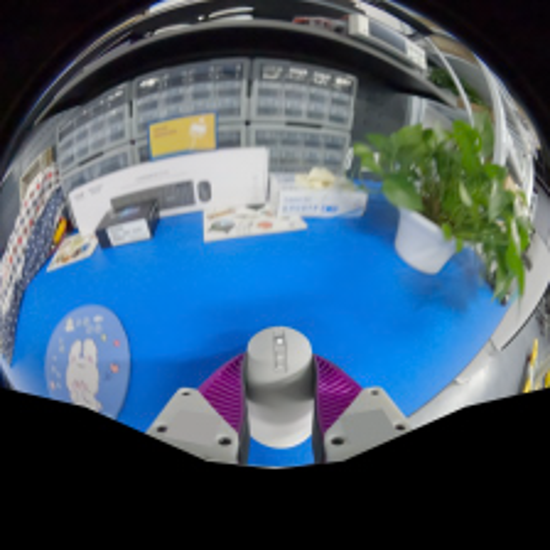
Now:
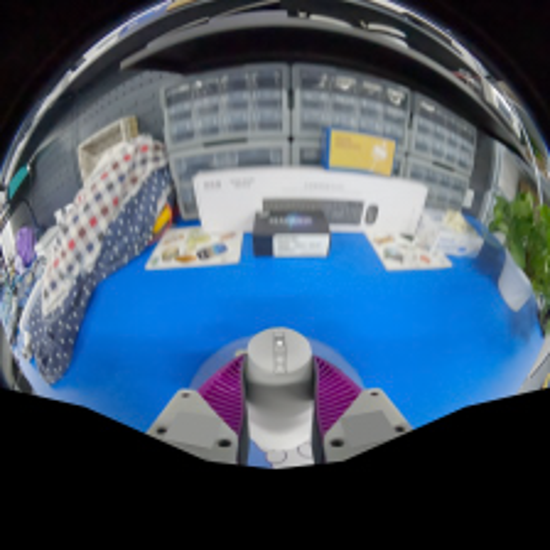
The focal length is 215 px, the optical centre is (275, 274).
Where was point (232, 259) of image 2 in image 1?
[88, 254]
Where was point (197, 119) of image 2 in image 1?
[75, 145]
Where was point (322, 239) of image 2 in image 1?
[140, 223]
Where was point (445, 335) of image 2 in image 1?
[252, 304]
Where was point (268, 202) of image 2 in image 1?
[114, 201]
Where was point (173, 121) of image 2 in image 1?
[62, 151]
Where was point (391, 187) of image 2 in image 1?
[220, 159]
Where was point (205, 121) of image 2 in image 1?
[79, 146]
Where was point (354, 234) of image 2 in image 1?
[192, 213]
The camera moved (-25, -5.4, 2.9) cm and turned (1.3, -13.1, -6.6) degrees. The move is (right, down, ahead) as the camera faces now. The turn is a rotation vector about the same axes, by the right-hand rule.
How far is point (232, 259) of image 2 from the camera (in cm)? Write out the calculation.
Match in image 1: (88, 254)
Lens distortion: too large to triangulate
Depth ≈ 40.7 cm
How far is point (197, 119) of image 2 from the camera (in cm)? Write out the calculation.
Match in image 1: (75, 145)
Lens distortion: too large to triangulate
Depth ≈ 35.3 cm
